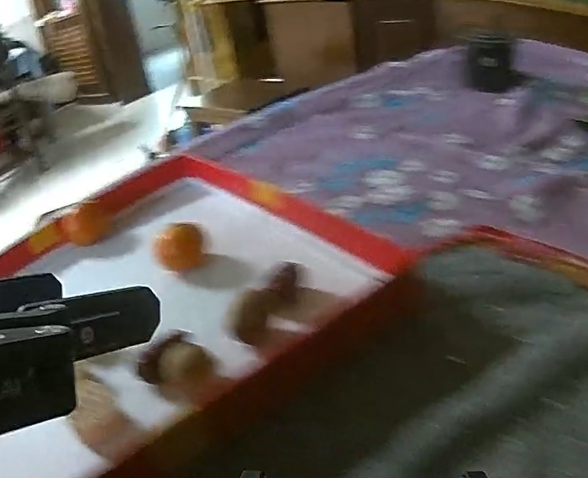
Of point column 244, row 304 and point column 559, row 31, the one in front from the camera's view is point column 244, row 304.
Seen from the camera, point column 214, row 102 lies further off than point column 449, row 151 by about 120 centimeters.
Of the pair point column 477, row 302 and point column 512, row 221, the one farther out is point column 512, row 221.
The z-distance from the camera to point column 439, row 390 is 21 centimeters.
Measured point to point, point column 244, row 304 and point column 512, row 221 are 18 centimeters apart.
